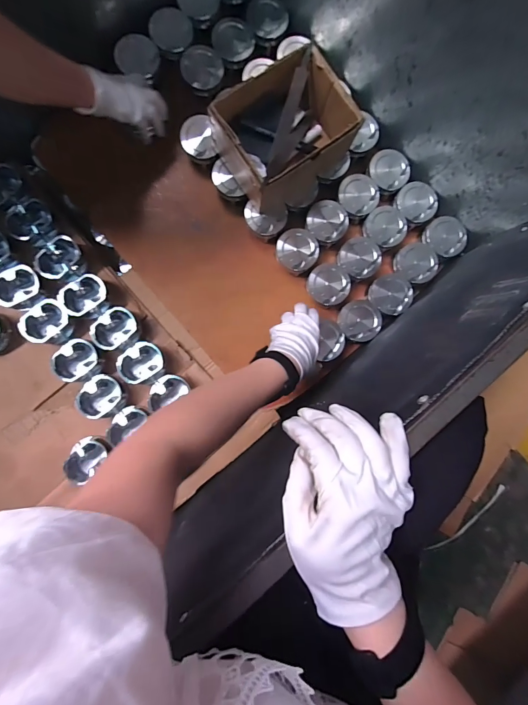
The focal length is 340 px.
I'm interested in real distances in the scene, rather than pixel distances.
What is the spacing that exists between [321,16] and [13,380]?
808 mm

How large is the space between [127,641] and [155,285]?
1.847 ft

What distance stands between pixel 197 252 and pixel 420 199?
424 millimetres

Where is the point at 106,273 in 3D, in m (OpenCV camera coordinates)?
(-0.292, -0.146, 0.622)

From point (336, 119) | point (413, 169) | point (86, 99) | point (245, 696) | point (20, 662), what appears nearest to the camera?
point (20, 662)

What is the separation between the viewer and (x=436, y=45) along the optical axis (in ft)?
1.481

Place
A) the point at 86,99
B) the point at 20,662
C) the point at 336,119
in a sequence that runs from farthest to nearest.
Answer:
the point at 336,119, the point at 86,99, the point at 20,662

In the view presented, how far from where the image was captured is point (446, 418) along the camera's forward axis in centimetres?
28.6

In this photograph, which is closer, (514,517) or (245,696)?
(245,696)

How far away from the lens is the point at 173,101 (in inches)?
25.25

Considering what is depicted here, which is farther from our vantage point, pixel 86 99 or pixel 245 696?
pixel 86 99

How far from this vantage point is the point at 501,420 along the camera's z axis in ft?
3.375

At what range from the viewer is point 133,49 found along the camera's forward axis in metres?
0.576

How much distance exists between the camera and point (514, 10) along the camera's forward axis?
366mm

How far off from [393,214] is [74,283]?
22.77 inches

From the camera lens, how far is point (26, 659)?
0.448 feet

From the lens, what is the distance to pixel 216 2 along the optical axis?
0.589 meters

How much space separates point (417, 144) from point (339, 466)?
58.9 centimetres

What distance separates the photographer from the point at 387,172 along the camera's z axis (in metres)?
0.621

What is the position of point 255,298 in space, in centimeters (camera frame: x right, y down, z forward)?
(-1.7, -10.4, 64.8)

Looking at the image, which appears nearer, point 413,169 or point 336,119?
point 336,119

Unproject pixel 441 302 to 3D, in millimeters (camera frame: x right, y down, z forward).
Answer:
(254, -72, 484)

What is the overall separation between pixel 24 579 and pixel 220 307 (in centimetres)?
53.5
